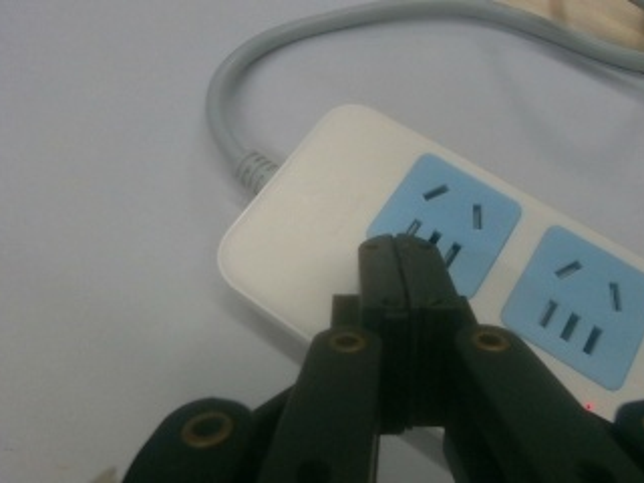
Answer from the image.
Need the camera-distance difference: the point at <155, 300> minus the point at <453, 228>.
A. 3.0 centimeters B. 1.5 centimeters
A.
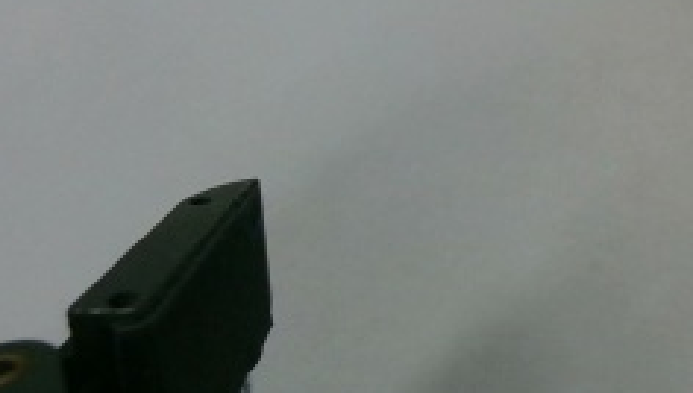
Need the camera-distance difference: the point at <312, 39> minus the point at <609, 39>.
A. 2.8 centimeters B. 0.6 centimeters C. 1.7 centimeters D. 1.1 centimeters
A.
